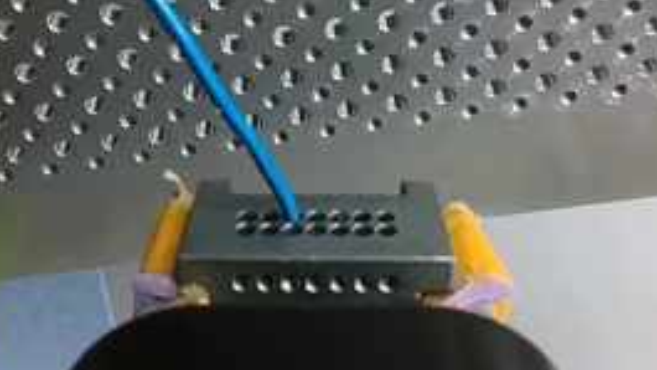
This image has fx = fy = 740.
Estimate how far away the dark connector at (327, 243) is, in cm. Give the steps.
Actual size ≈ 4.0 cm
Endpoints: (182, 243), (449, 243)
Size in the image = 449 - 182 = 267 px
Distance = focal length * actual size / size in the image = 740 * 4.0 / 267 = 11.1 cm
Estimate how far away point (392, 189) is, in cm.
33.7
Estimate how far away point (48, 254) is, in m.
0.356
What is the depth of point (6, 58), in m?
0.283
